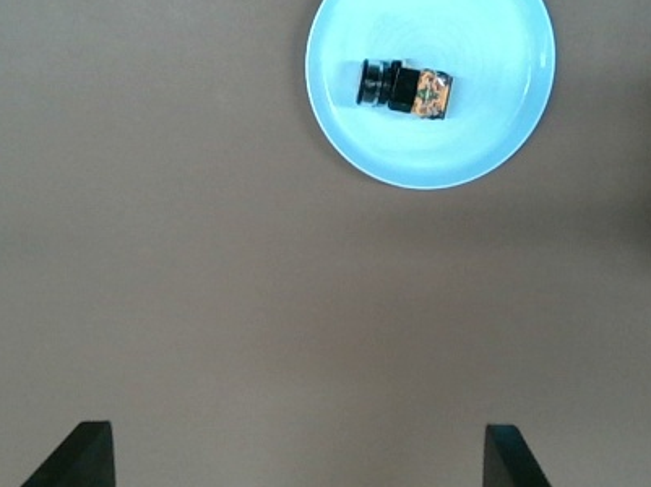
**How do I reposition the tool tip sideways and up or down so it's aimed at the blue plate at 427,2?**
0.077 m right and 0.198 m up

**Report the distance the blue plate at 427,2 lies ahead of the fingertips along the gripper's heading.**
0.324 m

